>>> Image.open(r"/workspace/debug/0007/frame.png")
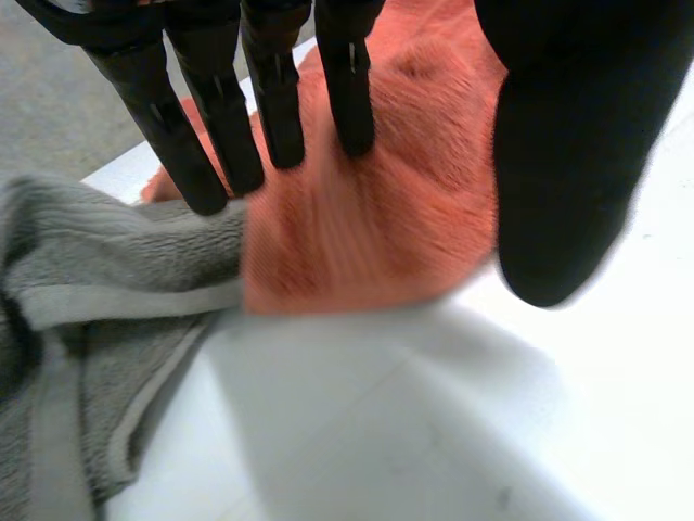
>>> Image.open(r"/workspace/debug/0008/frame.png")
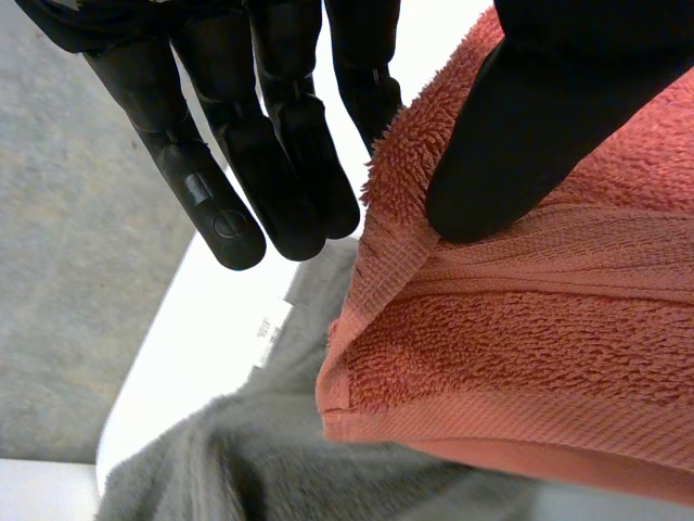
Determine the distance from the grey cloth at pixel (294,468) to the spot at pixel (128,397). I'd say 16.0 inches.
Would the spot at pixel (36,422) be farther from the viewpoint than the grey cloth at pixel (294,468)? Yes.
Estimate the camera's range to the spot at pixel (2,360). Approximately 17.0 inches.
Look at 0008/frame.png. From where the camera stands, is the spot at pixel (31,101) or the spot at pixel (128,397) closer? I'd say the spot at pixel (31,101).
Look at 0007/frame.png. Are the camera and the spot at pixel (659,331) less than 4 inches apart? No.
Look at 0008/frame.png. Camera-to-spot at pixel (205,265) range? About 17.8 inches.
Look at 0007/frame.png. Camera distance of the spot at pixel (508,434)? 4.7 inches from the camera.
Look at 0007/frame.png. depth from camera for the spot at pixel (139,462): I'd say 6.4 inches.
